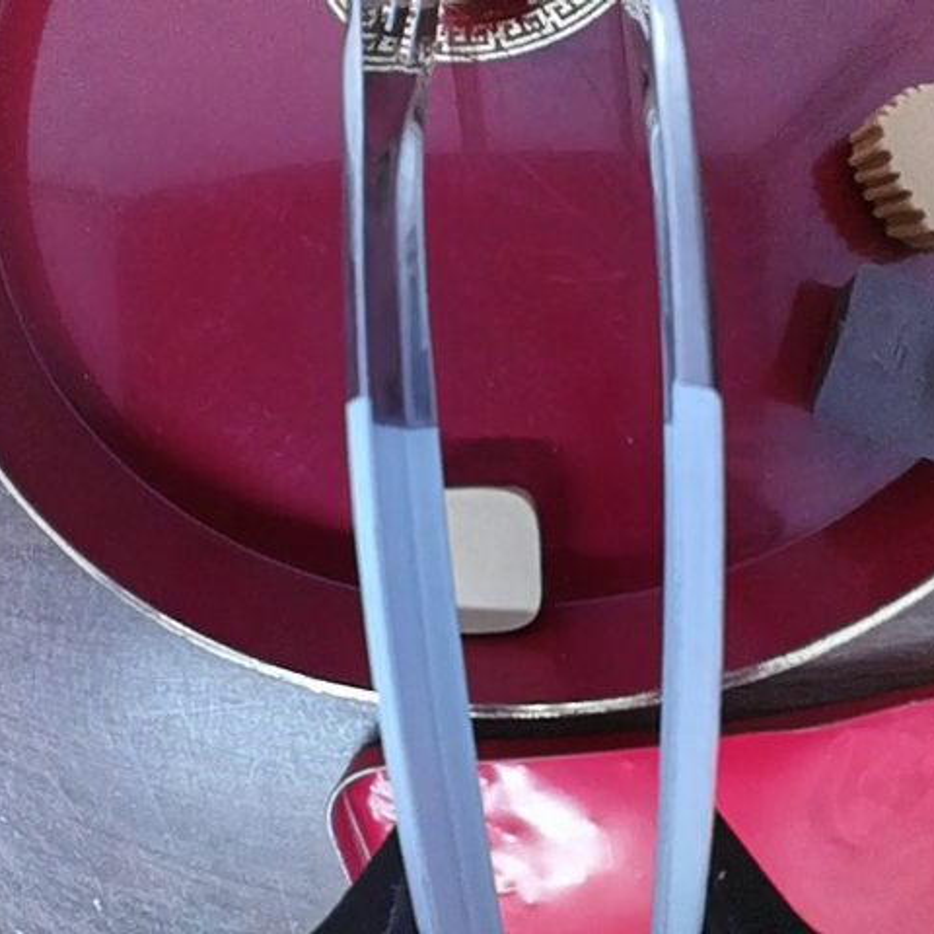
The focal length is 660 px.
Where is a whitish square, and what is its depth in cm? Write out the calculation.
Location: (493, 557)
Opposite edges: (491, 487), (503, 633)
Size in the image = sqrt((503 - 491)^2 + (633 - 487)^2) = 146 px
Real size ≈ 2.7 cm
Distance from the camera = focal length * real size / size in the image = 660 * 2.7 / 146 = 12.2 cm
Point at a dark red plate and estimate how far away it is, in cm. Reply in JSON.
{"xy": [154, 390], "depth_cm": 12.5}
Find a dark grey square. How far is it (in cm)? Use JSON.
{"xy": [901, 362], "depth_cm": 9.6}
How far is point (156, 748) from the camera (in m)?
0.148
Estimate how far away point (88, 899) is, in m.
0.169
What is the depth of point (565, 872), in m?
0.142
